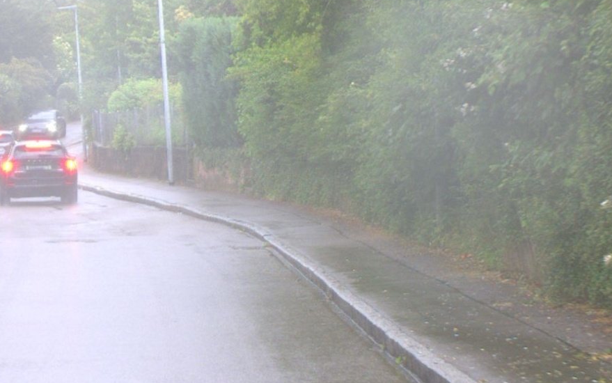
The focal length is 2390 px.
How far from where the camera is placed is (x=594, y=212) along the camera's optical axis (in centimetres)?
1804

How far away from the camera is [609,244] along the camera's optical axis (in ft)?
58.2

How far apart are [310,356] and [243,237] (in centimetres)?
2067

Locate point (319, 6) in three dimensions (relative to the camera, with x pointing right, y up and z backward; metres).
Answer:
(0.21, 2.76, -35.85)

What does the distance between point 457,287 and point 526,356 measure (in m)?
7.56

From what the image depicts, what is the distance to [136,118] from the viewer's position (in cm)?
7560

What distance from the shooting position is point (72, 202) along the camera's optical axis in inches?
2111

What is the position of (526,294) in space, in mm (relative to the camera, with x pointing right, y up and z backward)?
(1971, -918, -21531)

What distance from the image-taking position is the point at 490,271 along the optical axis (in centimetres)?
2498

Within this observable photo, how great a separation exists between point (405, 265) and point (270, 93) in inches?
615

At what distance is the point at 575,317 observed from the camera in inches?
738

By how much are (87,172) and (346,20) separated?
57.3 ft

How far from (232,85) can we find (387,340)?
30.2 m

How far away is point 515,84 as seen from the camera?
19264 mm

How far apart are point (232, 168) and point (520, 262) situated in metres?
28.4

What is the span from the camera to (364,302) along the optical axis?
22190 mm

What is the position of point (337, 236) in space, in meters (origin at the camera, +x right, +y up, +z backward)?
(0.45, -0.65, -34.49)

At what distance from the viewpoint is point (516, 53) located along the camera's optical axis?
1965 cm
